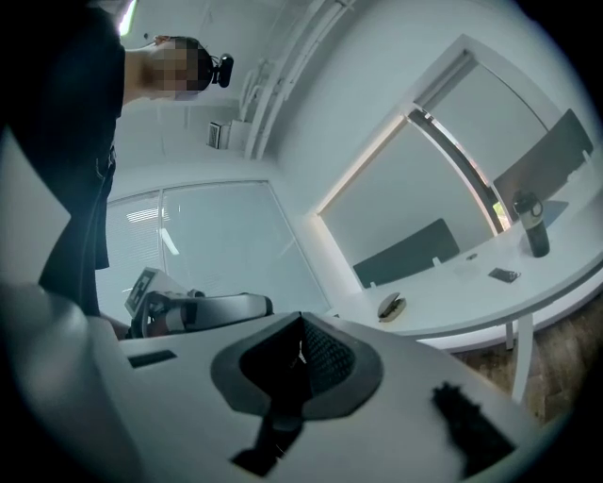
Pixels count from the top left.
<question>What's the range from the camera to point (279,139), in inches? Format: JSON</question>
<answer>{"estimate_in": 70.0}</answer>
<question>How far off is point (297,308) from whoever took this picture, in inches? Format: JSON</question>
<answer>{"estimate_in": 44.8}</answer>
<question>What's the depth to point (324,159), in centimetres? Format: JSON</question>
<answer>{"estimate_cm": 128.2}</answer>
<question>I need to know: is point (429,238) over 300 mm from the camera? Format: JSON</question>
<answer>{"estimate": true}</answer>
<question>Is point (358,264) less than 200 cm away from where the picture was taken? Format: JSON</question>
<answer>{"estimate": true}</answer>
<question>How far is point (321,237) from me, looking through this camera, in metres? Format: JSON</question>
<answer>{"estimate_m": 1.599}</answer>
